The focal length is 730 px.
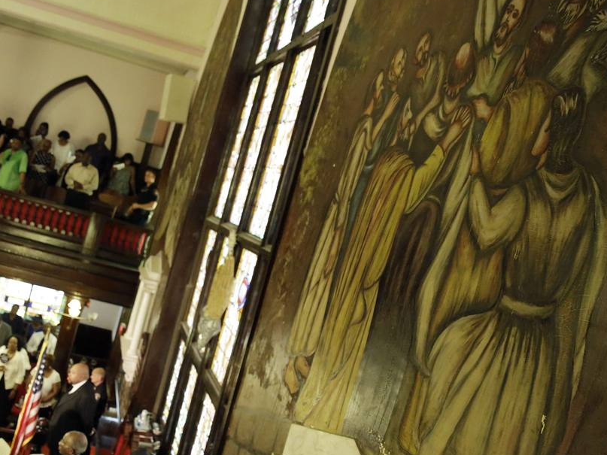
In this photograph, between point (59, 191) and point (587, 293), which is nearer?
point (587, 293)

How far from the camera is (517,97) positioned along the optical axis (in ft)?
8.94

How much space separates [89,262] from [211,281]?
516cm

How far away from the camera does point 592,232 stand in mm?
2094

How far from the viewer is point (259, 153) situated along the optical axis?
7550 millimetres

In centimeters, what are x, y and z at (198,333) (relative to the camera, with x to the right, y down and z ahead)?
(-112, 113, 767)

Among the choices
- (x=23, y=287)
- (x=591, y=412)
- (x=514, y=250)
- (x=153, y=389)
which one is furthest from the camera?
(x=23, y=287)

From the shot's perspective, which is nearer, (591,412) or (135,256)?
(591,412)

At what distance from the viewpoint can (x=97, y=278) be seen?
12.5 meters

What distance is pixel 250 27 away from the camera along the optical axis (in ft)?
32.6

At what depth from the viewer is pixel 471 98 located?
3.08 m

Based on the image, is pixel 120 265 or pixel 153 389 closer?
pixel 153 389

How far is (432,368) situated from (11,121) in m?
13.5

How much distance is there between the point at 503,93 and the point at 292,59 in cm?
484

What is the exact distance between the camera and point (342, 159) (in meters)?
4.55

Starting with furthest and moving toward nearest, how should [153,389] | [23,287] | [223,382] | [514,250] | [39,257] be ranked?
[23,287], [39,257], [153,389], [223,382], [514,250]

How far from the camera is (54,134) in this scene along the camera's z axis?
15.7 m

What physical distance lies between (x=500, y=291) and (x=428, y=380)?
49cm

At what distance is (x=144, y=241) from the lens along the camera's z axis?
12.8 metres

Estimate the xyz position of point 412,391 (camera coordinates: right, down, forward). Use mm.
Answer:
(413, 626, 2801)

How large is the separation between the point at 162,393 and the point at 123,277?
12.5 ft

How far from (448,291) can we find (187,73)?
13.0 meters

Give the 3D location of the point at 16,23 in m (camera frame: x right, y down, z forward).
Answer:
(-6.17, -4.38, 15.37)
